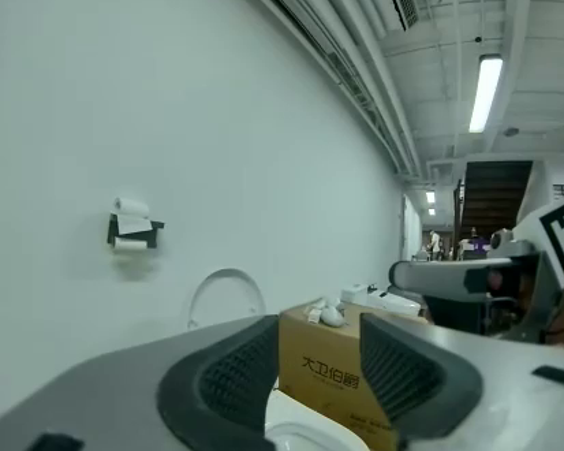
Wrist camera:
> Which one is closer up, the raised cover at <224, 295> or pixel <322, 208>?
The raised cover at <224, 295>
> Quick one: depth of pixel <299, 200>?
Roughly 4.5 feet
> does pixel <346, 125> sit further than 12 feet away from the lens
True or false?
False
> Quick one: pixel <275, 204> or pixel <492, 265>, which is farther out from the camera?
Pixel <275, 204>
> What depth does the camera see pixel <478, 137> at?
Roughly 7.1 feet
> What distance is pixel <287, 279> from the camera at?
Roughly 4.3 feet
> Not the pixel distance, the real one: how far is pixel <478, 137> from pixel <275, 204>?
Roughly 11.5 feet
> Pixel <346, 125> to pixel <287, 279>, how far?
Roughly 5.3 feet
